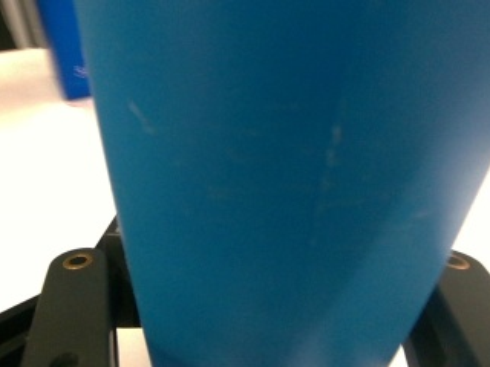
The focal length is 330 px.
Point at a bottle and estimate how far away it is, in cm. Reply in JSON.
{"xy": [302, 168], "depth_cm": 4.0}
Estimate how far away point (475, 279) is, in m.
0.07
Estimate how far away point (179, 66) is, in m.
0.04
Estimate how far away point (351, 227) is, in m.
0.04
